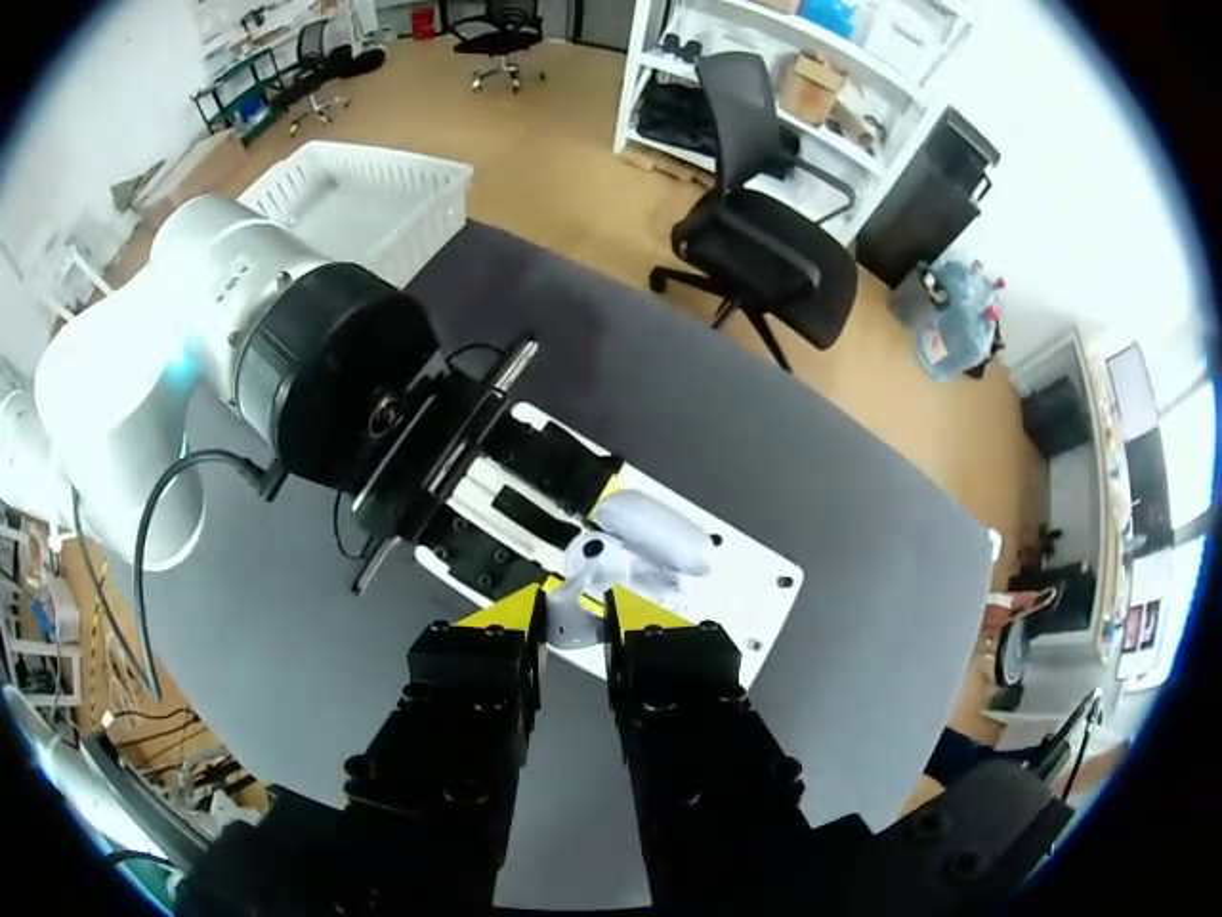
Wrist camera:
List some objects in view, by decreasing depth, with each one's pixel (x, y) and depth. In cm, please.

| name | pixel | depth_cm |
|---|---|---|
| white shelf | [814, 207] | 135.1 |
| black office chair | [751, 251] | 88.9 |
| white plastic basket | [384, 211] | 41.3 |
| white mounting plate | [749, 589] | 30.8 |

